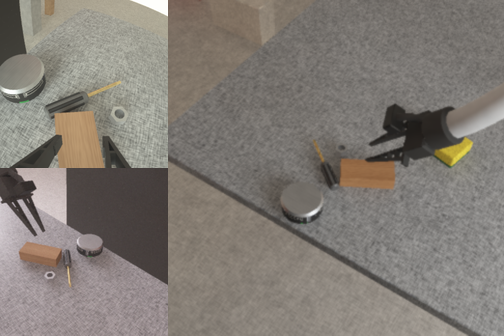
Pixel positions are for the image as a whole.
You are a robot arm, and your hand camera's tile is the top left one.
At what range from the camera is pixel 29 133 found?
18.1 cm

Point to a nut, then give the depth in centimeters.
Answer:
[120,112], 21.2 centimeters

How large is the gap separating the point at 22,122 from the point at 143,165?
0.19m

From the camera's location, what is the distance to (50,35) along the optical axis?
1.076 ft

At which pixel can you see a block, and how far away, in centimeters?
(79, 149), 14.7 centimeters

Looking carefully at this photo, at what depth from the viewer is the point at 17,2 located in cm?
54.3

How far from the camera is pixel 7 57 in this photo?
25.95 inches

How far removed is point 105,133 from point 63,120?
0.223 feet

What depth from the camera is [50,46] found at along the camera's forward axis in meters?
0.30

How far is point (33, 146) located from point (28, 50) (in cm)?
162.7

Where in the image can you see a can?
[21, 78]

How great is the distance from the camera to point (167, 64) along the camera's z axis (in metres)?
0.32

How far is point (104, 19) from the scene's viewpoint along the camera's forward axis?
1.393 ft

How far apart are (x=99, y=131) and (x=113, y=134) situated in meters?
0.02

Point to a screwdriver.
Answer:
(72, 102)

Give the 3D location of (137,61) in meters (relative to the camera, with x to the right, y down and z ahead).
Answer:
(0.125, -0.054, 0.306)

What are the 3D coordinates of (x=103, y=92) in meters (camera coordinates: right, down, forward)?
(0.033, 0.015, 0.239)

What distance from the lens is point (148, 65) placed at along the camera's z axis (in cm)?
30.4
